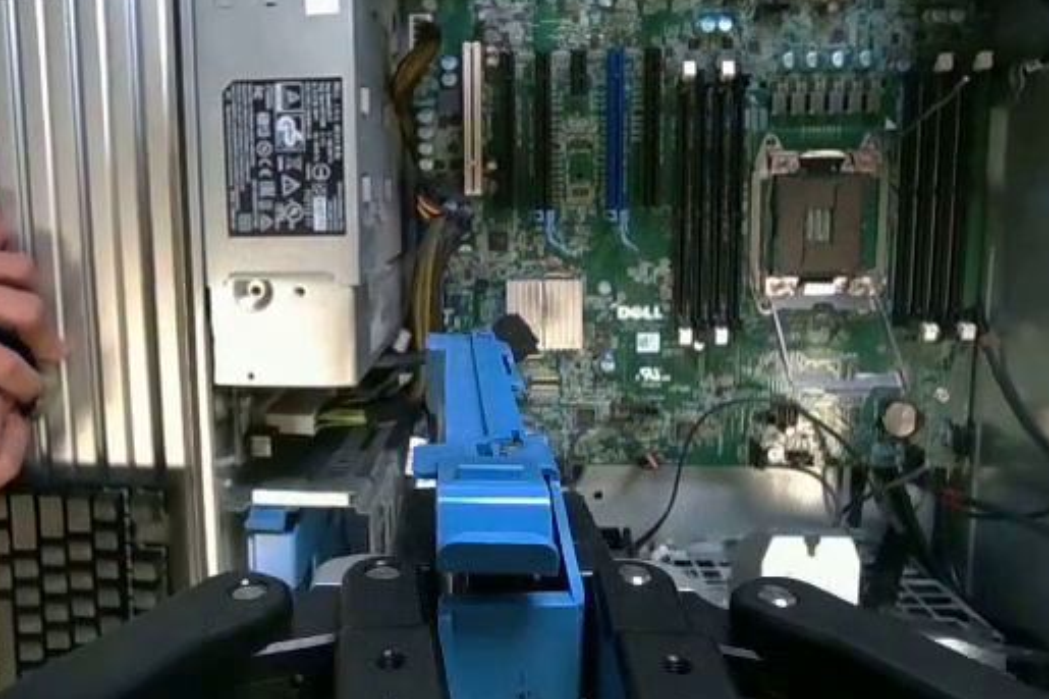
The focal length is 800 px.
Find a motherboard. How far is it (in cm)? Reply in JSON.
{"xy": [711, 162], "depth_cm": 45.7}
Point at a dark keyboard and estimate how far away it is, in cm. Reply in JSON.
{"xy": [78, 557], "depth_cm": 51.0}
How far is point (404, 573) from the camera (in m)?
0.110
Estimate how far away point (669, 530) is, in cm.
50.1
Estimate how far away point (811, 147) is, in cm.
45.4
